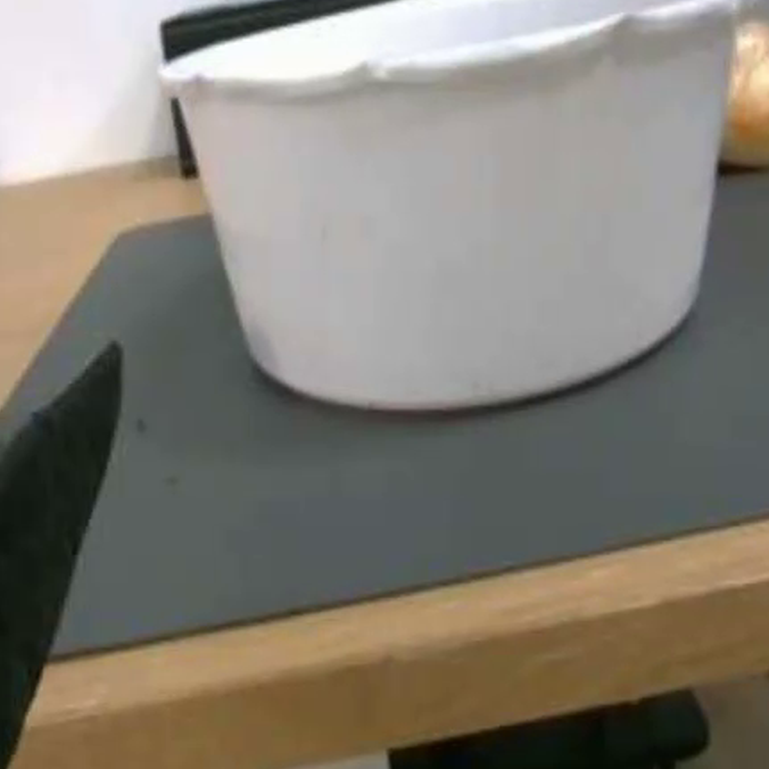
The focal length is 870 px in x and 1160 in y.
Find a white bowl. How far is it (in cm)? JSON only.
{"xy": [459, 181], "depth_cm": 26.9}
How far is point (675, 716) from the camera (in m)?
1.229
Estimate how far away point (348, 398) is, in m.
0.314
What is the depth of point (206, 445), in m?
0.323
